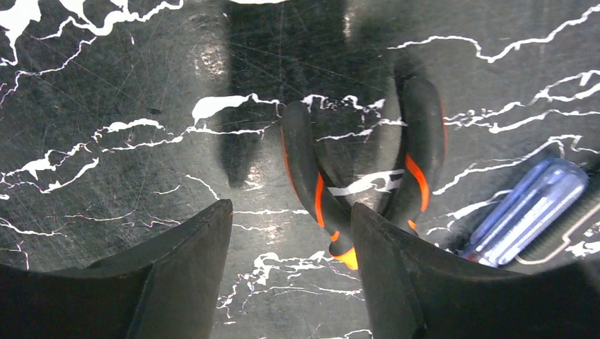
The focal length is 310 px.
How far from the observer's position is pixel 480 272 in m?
0.065

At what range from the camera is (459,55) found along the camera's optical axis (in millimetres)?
120

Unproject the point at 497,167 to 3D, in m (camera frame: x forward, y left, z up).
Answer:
(0.148, -0.099, 0.002)

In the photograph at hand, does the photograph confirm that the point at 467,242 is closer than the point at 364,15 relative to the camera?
No

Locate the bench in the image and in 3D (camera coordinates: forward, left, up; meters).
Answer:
[106,85], at (0.130, 0.081, 0.038)

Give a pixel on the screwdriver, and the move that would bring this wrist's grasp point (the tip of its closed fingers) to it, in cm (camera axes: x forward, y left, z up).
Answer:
(527, 212), offset (-0.3, -11.5, -0.2)

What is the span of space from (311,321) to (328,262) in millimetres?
65

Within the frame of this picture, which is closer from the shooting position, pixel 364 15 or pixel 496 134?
pixel 364 15

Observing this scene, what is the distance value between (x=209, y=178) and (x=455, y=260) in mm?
116

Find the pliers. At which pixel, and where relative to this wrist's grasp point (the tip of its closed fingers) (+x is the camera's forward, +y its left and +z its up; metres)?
(301, 162), offset (-0.010, -0.005, 0.022)

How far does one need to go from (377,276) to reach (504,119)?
0.306 feet

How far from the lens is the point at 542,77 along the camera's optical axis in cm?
12.4

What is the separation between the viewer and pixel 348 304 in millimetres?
209

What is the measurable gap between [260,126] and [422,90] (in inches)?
2.79

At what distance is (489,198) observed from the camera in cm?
15.8

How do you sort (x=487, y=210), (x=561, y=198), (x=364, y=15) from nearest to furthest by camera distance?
(x=364, y=15) → (x=561, y=198) → (x=487, y=210)

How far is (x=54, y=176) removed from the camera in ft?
0.514

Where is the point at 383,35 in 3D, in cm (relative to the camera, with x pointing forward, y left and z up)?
(11.7, -3.4, 5.3)

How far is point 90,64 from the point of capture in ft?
0.412

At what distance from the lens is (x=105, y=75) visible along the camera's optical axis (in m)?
0.128
